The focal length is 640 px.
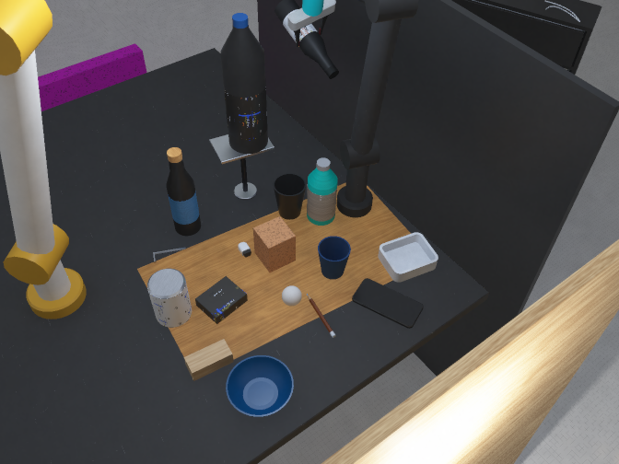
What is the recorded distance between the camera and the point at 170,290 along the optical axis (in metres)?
1.243

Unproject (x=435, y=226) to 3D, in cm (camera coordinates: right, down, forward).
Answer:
(34.6, -1.6, 174.6)

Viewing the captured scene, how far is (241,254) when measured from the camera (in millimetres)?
1437

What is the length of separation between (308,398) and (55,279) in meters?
0.550

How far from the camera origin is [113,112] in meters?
1.765

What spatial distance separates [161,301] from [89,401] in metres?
0.225

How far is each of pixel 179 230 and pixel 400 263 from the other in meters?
0.510

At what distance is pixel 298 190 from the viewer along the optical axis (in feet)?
4.950

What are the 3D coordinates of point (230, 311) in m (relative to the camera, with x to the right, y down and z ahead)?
(-0.164, 0.166, 1.335)

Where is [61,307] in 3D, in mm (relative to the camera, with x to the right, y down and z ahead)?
(-501, 152, 1305)

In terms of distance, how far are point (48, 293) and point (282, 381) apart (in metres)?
0.503

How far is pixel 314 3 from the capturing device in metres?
1.439

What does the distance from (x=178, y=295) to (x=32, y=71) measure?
0.506 m

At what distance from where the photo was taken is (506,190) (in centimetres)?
145.1

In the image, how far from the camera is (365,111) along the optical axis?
1280 mm

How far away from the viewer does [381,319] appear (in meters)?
1.339

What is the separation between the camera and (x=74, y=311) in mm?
1333

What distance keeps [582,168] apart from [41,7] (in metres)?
0.990
